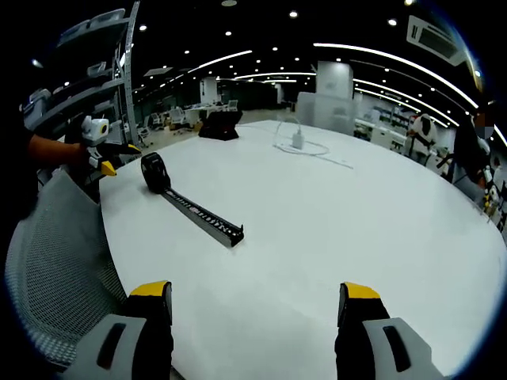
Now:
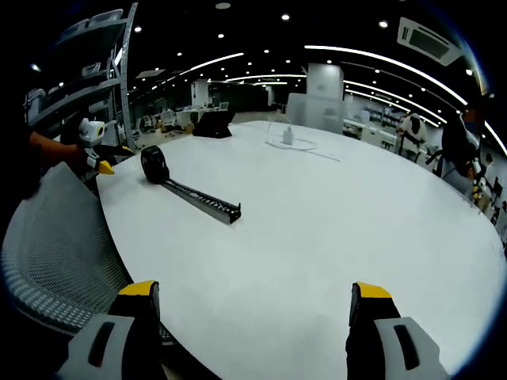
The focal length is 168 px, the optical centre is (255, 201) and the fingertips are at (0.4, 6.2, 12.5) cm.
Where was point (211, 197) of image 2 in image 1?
[213, 214]
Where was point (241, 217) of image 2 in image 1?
[243, 239]
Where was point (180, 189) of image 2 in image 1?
[180, 202]
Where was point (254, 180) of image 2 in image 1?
[260, 192]
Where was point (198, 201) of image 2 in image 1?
[198, 218]
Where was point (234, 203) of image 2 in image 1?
[237, 224]
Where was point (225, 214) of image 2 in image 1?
[226, 237]
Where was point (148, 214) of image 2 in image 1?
[147, 229]
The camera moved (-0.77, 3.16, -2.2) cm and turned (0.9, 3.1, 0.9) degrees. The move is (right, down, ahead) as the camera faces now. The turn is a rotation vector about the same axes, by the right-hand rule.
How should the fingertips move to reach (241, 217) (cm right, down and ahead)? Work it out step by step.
Match in image 1: (243, 239)
Lens distortion: small
With the camera's turn undone = (243, 239) rotated by (-0.9, -3.1, -0.9) degrees = (234, 242)
Disparity in y = 242 - 217 = 25 px
Pixels from centre = 242 - 201 = 41 px
Depth = (focal length · move down - pixels from centre · move ahead) / disparity = (168 · 3.16 - 41 · (-2.2)) / 25 = (530.88 - (-90.2)) / 25 = 621.08 / 25 = 24.8 cm
Right of the camera = (x - centre x) · depth / focal length = (241 - 255) · 24.8 / 168 = -2.1 cm
Down from the camera = (y - centre y) · depth / focal length = (217 - 201) · 24.8 / 168 = 2.4 cm
Offset = (right, down, depth) - fingertips = (-2.1, 2.4, 24.8) - (0.4, 6.2, 12.5) = (-2.5, -3.8, 12.3) cm
Between the fingers? no
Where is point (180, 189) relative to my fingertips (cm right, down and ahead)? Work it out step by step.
Match in image 1: (180, 202)
Lens distortion: small
With the camera's turn undone = (180, 202) rotated by (-0.9, -3.1, -0.9) degrees = (169, 206)
Disparity in y = 206 - 189 = 17 px
Pixels from centre = 206 - 201 = 5 px
Depth = (focal length · move down - pixels from centre · move ahead) / disparity = (168 · 3.16 - 5 · (-2.2)) / 17 = (530.88 - (-11)) / 17 = 541.88 / 17 = 31.9 cm
Right of the camera ≈ -15.4 cm
Down from the camera ≈ -2.4 cm
Offset = (right, down, depth) - fingertips = (-15.4, -2.4, 31.9) - (0.4, 6.2, 12.5) = (-15.8, -8.6, 19.4) cm
Between the fingers? no
